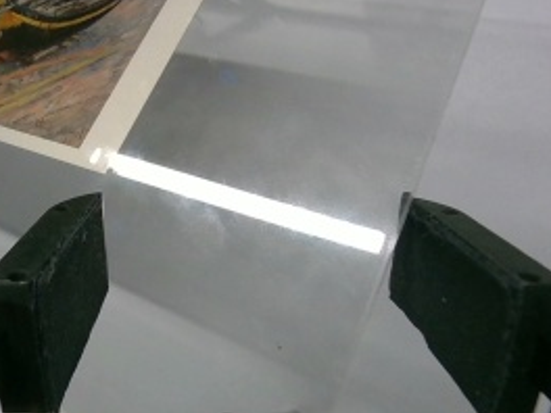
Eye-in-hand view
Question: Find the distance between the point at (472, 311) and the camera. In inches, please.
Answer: 3 inches

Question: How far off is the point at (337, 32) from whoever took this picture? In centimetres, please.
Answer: 24 centimetres

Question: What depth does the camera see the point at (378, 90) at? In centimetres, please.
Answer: 22 centimetres

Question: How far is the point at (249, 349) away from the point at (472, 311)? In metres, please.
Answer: 0.09 metres

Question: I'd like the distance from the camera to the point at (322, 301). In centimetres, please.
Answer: 16 centimetres

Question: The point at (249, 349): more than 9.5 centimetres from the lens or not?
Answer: yes

